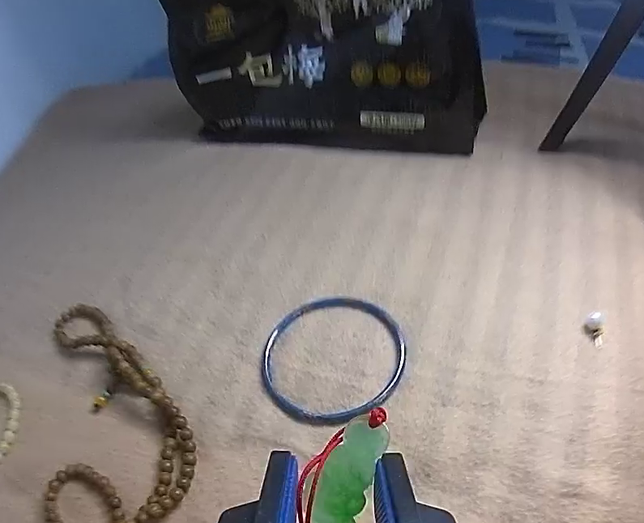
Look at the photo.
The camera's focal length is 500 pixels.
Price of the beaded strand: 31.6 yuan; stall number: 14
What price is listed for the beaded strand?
The beaded strand is listed at 31.6 yuan.
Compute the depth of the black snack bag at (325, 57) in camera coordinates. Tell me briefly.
Close to 34.2cm.
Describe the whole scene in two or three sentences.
A gripper holds a carved green pendant with a red cord above a beige cloth surface. A blue bangle, a string of brown beads, a small pearl-like piece and part of a pale beaded strand lie on the cloth. A black printed bag stands at the back, with a thin dark leg or post to its right.
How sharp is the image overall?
Somewhat soft and grainy
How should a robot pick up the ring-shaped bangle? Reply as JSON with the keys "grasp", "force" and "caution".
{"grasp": "pinch the band across its thickness at one point on the rim", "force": "gentle", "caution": "it may be brittle, so avoid dropping or squeezing it hard"}
